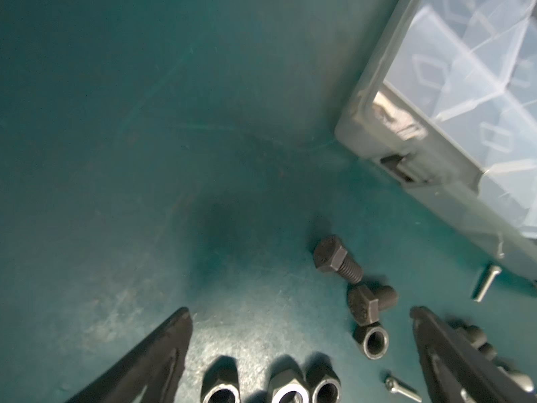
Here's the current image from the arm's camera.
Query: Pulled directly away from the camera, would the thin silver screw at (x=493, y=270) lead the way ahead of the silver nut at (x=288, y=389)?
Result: Yes
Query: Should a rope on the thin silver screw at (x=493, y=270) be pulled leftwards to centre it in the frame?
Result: Yes
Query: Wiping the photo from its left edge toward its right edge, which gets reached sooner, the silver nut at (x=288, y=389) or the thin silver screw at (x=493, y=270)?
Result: The silver nut
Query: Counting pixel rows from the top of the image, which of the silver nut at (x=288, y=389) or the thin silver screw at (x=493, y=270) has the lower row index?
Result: The thin silver screw
